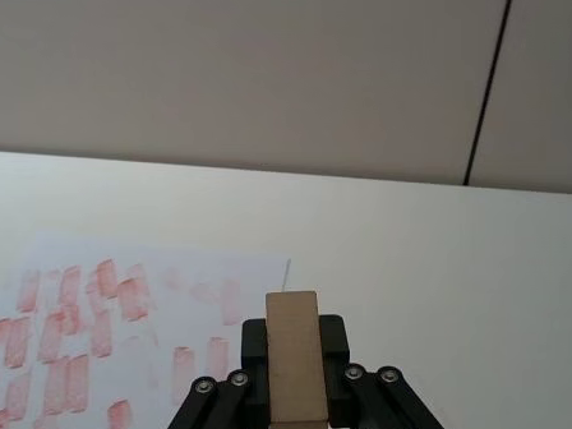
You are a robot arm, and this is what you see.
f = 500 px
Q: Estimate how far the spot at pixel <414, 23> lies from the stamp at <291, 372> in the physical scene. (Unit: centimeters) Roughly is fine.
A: 30cm
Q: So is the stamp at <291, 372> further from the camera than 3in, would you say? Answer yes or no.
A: yes
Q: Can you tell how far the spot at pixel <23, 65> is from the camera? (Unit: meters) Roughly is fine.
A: 0.44m
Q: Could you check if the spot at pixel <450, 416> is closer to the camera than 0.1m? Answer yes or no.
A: no
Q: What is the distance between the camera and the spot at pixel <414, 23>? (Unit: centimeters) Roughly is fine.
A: 37cm
